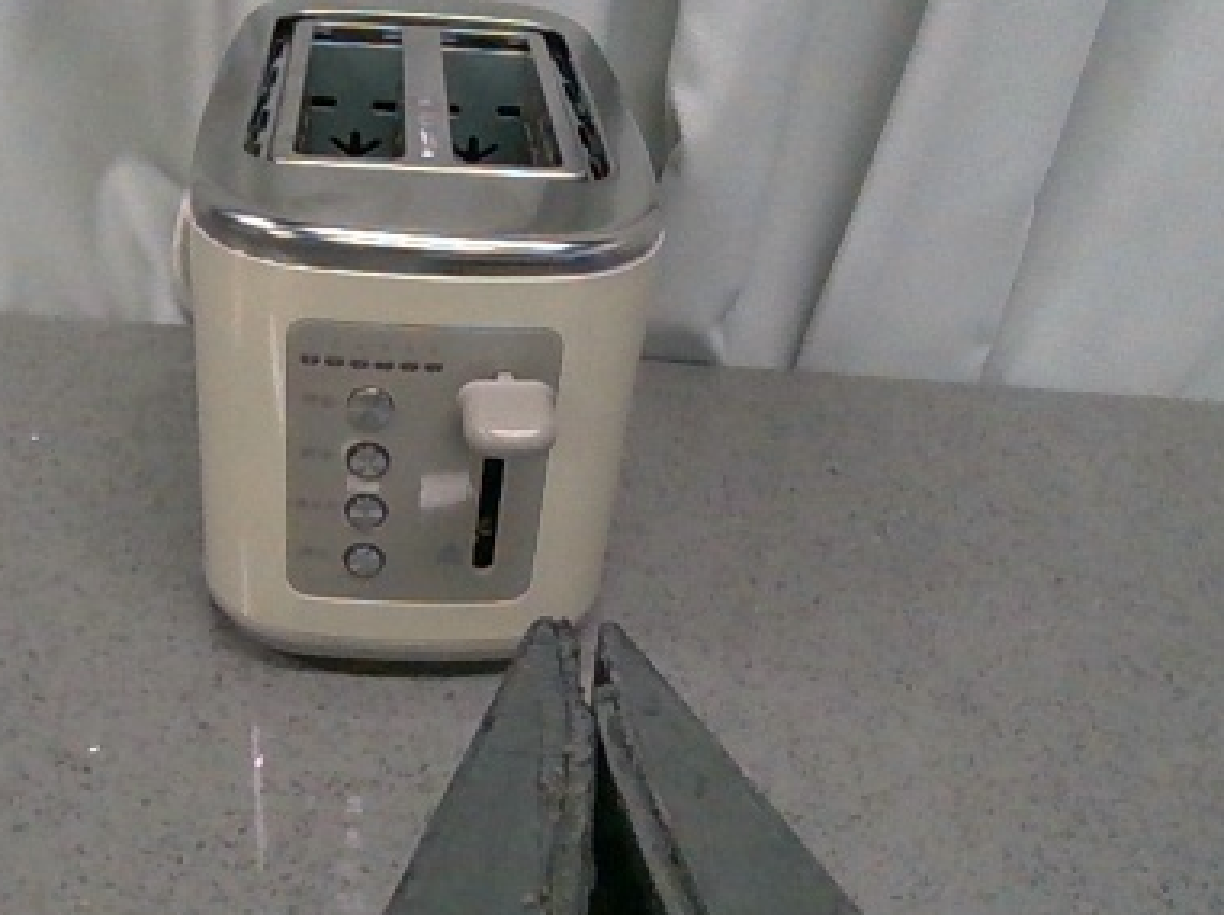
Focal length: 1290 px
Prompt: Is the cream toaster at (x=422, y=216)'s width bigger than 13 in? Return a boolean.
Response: false

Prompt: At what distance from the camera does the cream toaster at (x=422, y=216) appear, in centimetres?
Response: 38.3 cm

